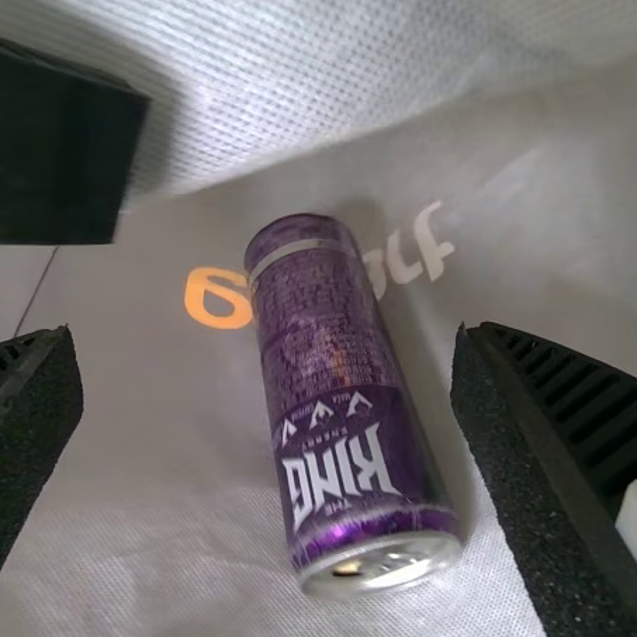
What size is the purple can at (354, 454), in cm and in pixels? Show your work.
Real span ~ 15.1 cm
Edges: (303, 214), (383, 588)
Span in the image = sqrt((383 - 303)**2 + (588 - 214)**2) = 382 px
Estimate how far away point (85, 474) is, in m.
0.19
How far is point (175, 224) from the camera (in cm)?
30.7
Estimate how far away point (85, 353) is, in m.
0.23
